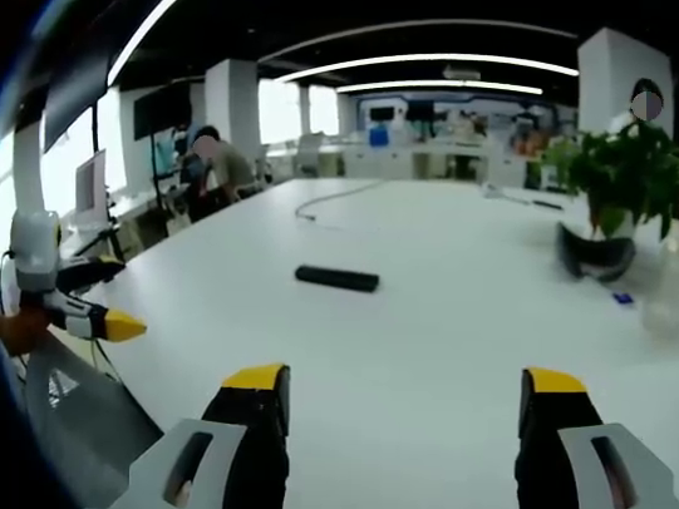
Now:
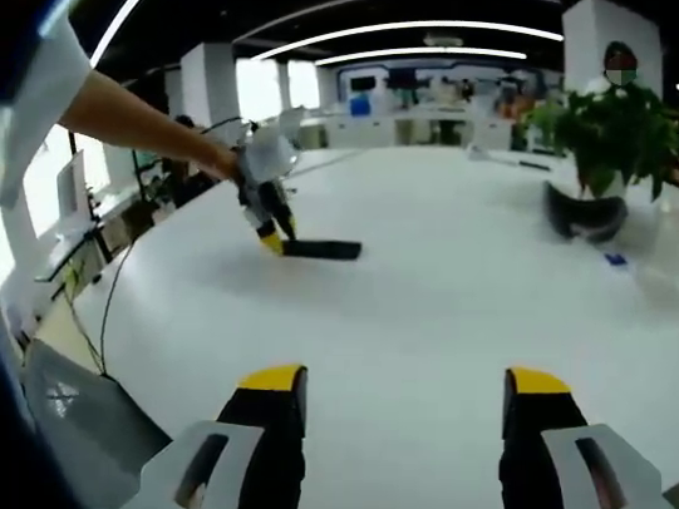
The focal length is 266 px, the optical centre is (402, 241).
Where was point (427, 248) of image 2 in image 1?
[440, 284]
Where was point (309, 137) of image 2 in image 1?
[327, 164]
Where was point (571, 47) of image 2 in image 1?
[586, 82]
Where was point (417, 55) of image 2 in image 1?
[435, 88]
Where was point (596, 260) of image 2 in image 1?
[604, 298]
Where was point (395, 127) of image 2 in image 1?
[413, 159]
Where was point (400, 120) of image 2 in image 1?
[418, 153]
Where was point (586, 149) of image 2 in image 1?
[598, 189]
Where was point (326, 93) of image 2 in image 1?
[346, 121]
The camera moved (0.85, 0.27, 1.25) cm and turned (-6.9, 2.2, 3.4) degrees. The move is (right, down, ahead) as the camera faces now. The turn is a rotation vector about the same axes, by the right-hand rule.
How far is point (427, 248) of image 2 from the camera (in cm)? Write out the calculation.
Same point in image 1: (440, 284)
Lens distortion: small
With the camera's turn undone = (440, 284) rotated by (6.9, -2.2, -3.4) degrees = (431, 250)
Disparity in x = 431 − 427 = 4 px, too small to triangulate
Depth ≈ 41.2 cm
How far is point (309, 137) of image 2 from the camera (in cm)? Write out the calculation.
Same point in image 1: (327, 164)
Lens distortion: too large to triangulate
Depth ≈ 263.3 cm
